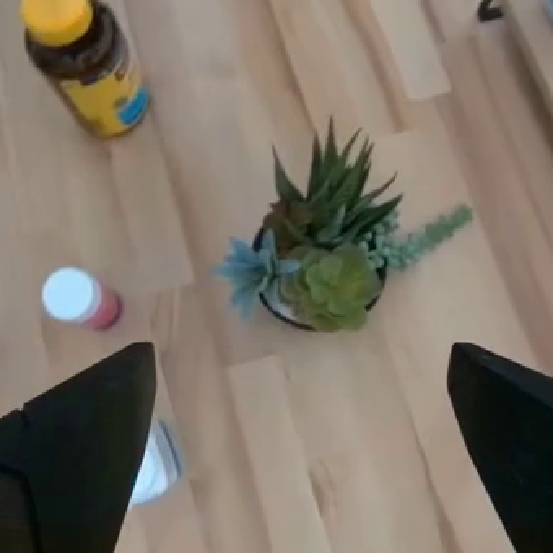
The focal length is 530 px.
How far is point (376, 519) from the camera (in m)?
0.41
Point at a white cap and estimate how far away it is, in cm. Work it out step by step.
Location: (72, 290)
Opposite edges: (43, 294), (100, 294)
Size in the image = 100 - 43 = 57 px
Physical size ≈ 4.1 cm
Depth = focal length * physical size / size in the image = 530 * 4.1 / 57 = 38.1 cm
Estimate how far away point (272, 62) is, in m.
0.50
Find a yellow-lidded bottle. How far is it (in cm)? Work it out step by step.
Location: (78, 51)
Opposite edges: (44, 74), (123, 35)
Size in the image = sqrt((123 - 44)^2 + (74 - 35)^2) = 88 px
Physical size ≈ 6.7 cm
Depth = focal length * physical size / size in the image = 530 * 6.7 / 88 = 40.4 cm
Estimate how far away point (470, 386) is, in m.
0.10
